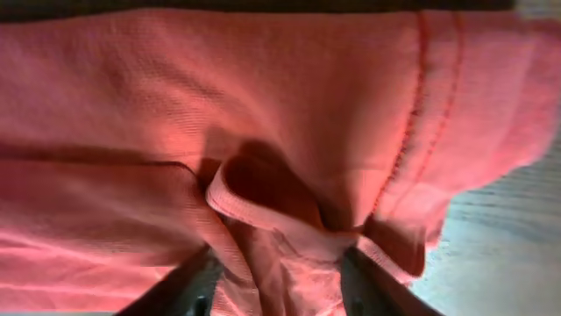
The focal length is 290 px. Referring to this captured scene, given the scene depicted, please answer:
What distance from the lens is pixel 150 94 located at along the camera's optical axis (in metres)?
0.073

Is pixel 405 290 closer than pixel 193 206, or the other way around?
pixel 405 290

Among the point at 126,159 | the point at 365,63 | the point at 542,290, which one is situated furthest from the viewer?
the point at 542,290

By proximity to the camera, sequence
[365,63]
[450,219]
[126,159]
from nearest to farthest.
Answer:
1. [365,63]
2. [126,159]
3. [450,219]

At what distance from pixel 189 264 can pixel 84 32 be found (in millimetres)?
63

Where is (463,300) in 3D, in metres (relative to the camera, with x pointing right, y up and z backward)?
(0.098, -0.076, -0.149)

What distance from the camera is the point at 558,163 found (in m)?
0.091

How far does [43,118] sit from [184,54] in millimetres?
46

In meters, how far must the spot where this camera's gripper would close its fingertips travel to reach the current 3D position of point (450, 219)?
0.070

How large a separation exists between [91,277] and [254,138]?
0.310ft

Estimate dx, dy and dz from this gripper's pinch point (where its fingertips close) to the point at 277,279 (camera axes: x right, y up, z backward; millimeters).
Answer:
(0, -9, -7)

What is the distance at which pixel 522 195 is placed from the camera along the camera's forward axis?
0.101m

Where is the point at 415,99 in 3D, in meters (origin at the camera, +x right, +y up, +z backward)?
(0.030, 0.013, -0.063)

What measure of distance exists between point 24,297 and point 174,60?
0.460 feet

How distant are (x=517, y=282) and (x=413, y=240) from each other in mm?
87

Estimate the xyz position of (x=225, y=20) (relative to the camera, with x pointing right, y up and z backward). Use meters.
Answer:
(-0.011, 0.030, -0.062)

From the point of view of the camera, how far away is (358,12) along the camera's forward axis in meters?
0.068

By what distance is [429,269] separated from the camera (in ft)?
0.436

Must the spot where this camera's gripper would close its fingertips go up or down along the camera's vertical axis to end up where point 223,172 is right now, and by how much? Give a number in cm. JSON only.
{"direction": "up", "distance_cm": 3.1}

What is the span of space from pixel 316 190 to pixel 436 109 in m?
0.037

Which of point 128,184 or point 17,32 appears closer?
point 17,32

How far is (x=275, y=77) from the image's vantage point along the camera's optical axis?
0.065 m

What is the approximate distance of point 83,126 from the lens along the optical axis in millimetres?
79

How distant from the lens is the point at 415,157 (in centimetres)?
7.1

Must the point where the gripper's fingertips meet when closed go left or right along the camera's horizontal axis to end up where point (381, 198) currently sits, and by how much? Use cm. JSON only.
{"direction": "right", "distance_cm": 3.0}

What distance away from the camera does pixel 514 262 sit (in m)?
0.126

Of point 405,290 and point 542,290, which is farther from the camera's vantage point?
point 542,290
